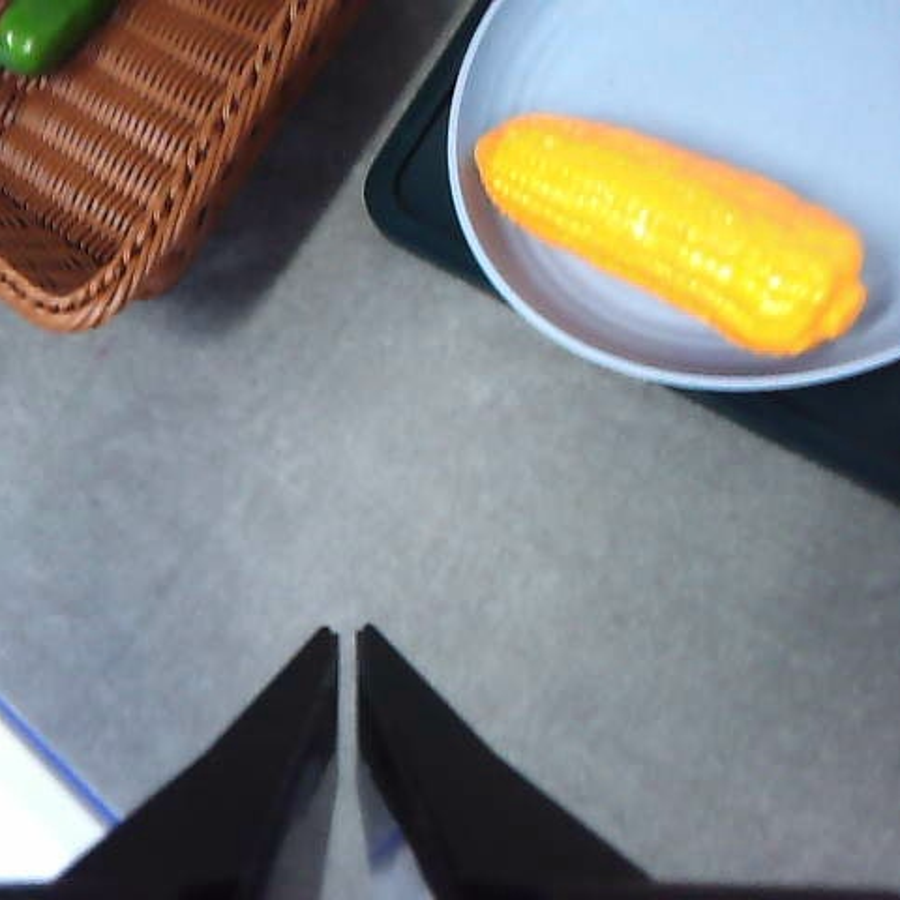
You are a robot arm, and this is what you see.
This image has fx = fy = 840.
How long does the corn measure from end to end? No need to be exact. roughly 13 cm
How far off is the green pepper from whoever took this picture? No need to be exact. roughly 38 cm
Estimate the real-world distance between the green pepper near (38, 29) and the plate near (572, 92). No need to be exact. roughly 24 cm
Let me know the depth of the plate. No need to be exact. roughly 33 cm
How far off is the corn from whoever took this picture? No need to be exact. roughly 26 cm
